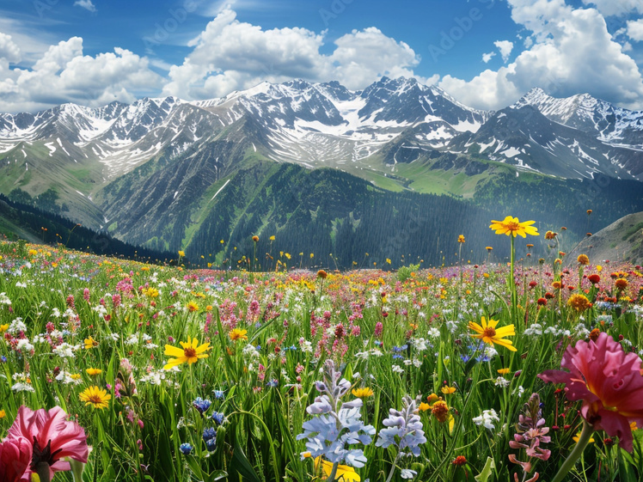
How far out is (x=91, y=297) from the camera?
527cm

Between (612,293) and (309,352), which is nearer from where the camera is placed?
(309,352)

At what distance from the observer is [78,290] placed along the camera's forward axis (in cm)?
542

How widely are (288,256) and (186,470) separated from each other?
814cm

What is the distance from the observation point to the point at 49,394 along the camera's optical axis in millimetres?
2317

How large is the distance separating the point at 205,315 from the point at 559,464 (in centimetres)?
389

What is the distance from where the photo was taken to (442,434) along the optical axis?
7.55 feet

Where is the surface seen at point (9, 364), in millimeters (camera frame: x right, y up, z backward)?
(-2181, -866, -2733)

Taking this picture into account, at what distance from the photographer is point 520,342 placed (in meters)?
3.59

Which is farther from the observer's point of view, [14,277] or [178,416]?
[14,277]

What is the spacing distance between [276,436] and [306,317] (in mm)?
2466

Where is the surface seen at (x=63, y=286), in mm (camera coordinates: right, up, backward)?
(-3420, -606, -5252)

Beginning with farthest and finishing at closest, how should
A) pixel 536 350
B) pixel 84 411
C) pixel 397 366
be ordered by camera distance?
1. pixel 536 350
2. pixel 397 366
3. pixel 84 411

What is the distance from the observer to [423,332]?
424cm

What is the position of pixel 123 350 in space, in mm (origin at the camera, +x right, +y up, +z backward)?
(-1382, -762, -2804)

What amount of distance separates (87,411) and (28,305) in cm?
310

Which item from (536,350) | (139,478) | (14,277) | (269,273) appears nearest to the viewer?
(139,478)

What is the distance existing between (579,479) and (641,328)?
237cm

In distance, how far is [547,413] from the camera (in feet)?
9.20

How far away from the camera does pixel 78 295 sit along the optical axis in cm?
515

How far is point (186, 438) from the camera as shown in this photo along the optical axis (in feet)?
6.94

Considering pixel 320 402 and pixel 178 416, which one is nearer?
pixel 320 402

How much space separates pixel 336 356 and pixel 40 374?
6.63 feet
